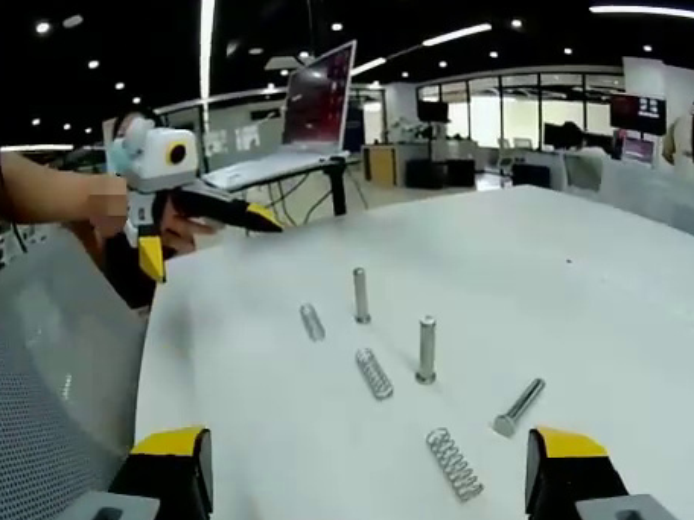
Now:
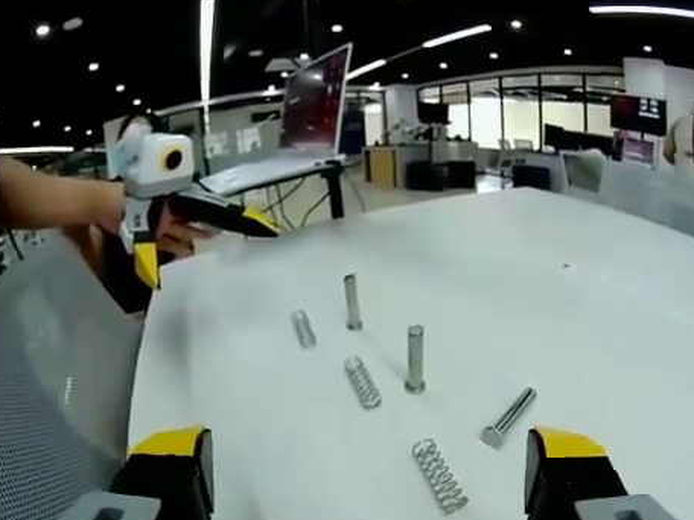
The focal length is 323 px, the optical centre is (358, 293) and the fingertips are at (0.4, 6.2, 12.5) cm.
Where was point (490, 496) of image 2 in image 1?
[501, 486]
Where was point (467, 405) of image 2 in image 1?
[478, 395]
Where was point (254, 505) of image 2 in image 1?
[252, 503]
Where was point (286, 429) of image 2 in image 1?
[296, 421]
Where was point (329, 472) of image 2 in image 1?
[341, 462]
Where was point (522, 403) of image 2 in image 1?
[531, 392]
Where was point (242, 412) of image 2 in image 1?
[248, 406]
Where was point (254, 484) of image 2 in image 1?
[254, 481]
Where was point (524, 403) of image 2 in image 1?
[533, 393]
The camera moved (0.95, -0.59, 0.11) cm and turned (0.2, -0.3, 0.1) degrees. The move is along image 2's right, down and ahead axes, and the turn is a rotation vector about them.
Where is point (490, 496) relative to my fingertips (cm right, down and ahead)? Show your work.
Same point in image 1: (501, 486)
Lens distortion: too large to triangulate
Depth by eye ≈ 15.3 cm
Right of the camera ≈ 7.9 cm
Down from the camera ≈ 12.1 cm
From the fingertips = (right, down, depth) − fingertips = (7.9, 12.1, 15.3) − (0.4, 6.2, 12.5) = (7.5, 5.9, 2.8) cm
Is that point where the fingertips would close? no
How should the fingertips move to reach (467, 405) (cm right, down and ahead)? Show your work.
Same point in image 1: (478, 395)
Lens distortion: small
Corrected for the turn = (478, 395) rotated by (-0.2, 0.3, -0.1) degrees = (480, 396)
Shift in x = 480 − 467 = 13 px
Pixels from centre = 480 − 358 = 122 px
Depth = (focal length × move right − pixels from centre × move ahead) ÷ shift = (323 × 0.95 − 122 × 0.11) ÷ 13 = (306.85 − 13.42) ÷ 13 = 293.43 ÷ 13 = 22.6 cm
Right of the camera ≈ 8.3 cm
Down from the camera ≈ 8.5 cm
From the fingertips = (right, down, depth) − fingertips = (8.3, 8.5, 22.6) − (0.4, 6.2, 12.5) = (7.9, 2.3, 10.1) cm
Is that point where the fingertips would close? no
